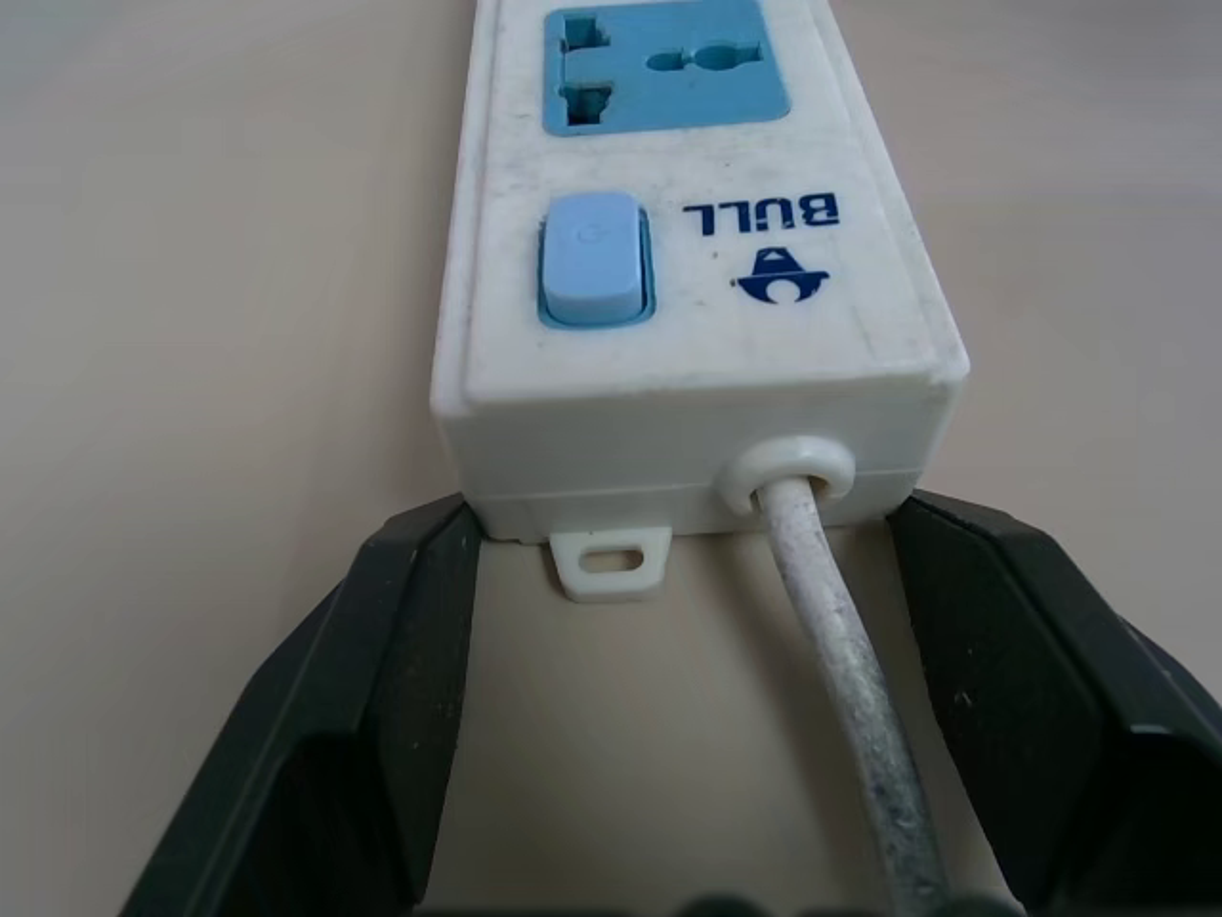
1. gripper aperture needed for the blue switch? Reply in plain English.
Side to side, the width of the blue switch is about 0.013 m.
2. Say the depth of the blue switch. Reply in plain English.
Seen from the camera, the blue switch lies at a depth of 0.084 m.
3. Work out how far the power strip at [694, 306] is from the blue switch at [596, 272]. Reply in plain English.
Between the power strip at [694, 306] and the blue switch at [596, 272], the distance is 0.012 m.
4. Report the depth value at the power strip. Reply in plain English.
From the viewpoint of this photo, the power strip is 0.085 m away.
